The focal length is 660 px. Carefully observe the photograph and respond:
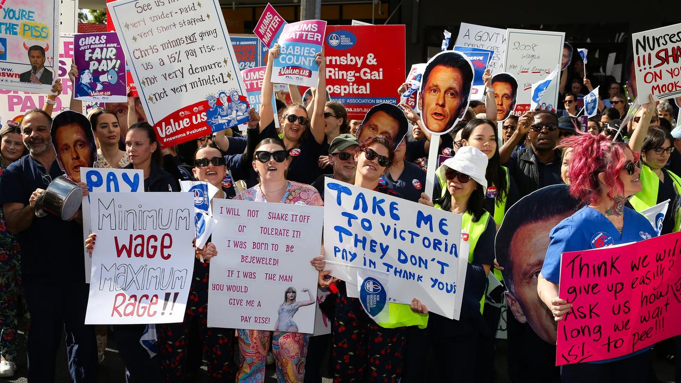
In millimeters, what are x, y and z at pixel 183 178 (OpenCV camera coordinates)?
(-1252, -100, 5250)

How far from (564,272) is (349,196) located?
1448mm

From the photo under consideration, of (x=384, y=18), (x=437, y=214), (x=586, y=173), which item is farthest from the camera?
(x=384, y=18)

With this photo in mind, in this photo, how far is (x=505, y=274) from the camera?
13.1 ft

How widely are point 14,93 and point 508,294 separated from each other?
6.02 meters

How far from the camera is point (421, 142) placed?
20.8ft

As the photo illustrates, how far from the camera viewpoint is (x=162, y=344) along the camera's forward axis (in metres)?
4.51

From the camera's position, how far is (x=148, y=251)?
4379mm

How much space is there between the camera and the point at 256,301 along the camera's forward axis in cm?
427

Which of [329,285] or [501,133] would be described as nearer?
[329,285]

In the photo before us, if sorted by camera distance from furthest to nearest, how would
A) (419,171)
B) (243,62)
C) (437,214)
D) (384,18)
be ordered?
(384,18) → (243,62) → (419,171) → (437,214)

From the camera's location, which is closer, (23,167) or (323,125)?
(23,167)

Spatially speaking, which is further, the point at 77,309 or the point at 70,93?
the point at 70,93

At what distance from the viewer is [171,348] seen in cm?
450

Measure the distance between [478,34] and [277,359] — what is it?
22.6ft

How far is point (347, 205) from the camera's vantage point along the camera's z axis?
13.5ft

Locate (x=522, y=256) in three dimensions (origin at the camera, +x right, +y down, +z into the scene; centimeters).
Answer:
(108, 39, 392)

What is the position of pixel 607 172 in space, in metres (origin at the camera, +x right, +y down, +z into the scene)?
(1.31, -0.10, 3.23)

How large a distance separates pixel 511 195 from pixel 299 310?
1931 millimetres

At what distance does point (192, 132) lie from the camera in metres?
5.52

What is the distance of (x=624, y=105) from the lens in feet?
33.5

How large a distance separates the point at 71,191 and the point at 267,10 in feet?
12.5

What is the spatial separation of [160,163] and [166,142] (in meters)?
0.50
